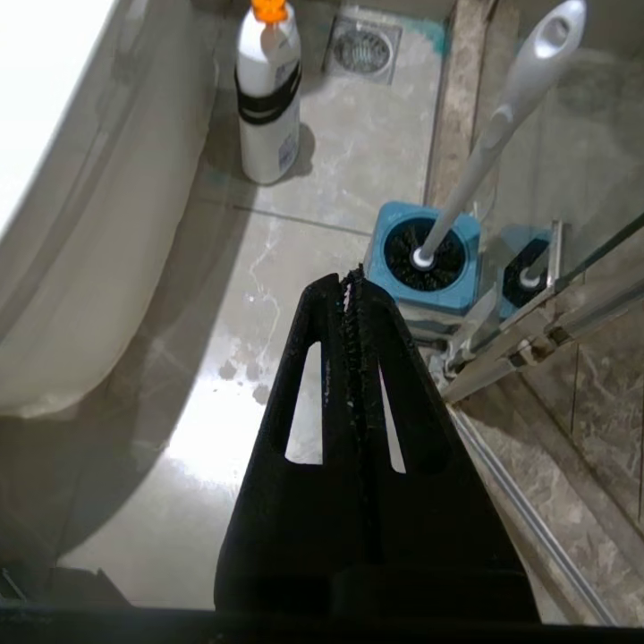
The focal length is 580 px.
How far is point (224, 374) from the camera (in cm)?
68.0
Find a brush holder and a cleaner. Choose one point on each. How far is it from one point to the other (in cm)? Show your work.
Brush holder: at (427, 269), depth: about 55.3 cm
Cleaner: at (266, 97), depth: about 58.6 cm
Gap across the image: about 23.6 cm
Depth gap = 58.6 - 55.3 = 3.3 cm
Straight-line distance = sqrt(gap across the image^2 + depth gap^2) = sqrt(23.6^2 + 3.3^2) = 23.8 cm
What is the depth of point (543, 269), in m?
0.386
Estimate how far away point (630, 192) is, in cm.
29.8
